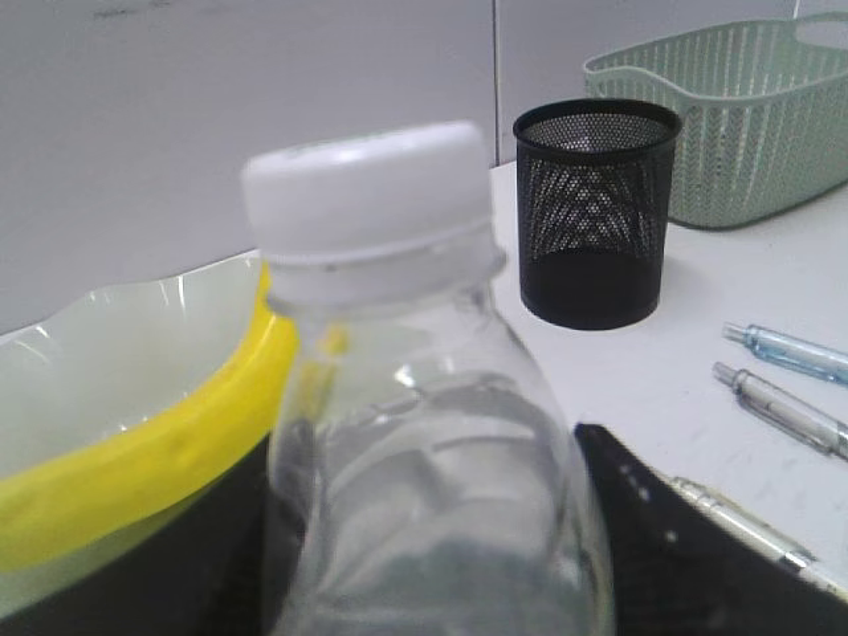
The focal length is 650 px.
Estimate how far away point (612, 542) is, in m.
0.092
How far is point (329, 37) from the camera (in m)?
0.445
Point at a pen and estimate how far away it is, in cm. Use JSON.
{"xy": [793, 416], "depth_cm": 26.9}
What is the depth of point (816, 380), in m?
0.292
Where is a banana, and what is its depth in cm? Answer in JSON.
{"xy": [66, 502], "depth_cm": 22.7}
